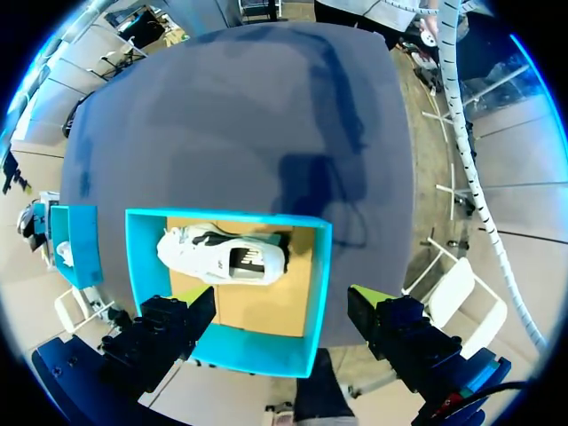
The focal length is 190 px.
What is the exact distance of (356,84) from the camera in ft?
1.191

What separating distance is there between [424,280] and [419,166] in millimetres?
881

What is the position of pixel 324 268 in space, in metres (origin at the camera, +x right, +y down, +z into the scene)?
(0.057, 0.071, 0.248)

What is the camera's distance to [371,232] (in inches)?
14.89

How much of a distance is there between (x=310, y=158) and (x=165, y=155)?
369 millimetres

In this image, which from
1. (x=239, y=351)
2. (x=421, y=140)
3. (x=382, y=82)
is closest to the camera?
(x=239, y=351)

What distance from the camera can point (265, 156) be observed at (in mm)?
387

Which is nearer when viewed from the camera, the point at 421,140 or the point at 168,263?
the point at 168,263

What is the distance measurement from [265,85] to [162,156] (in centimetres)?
32.2

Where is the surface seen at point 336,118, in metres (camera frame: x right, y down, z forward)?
(0.123, -0.225, 0.372)

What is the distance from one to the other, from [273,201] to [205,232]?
0.154 m

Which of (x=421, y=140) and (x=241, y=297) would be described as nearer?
(x=241, y=297)

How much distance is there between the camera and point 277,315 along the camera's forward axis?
0.394 metres

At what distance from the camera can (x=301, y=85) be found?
374mm

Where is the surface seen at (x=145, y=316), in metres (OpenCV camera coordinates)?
(-0.063, 0.045, 0.060)

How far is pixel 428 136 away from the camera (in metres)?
1.051

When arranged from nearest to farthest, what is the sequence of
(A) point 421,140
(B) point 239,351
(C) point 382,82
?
(B) point 239,351, (C) point 382,82, (A) point 421,140

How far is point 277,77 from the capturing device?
37.7cm

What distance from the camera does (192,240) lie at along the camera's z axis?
1.100 feet

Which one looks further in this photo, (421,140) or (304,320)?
(421,140)

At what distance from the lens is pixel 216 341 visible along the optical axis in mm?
343

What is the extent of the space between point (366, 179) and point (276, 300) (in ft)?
1.095
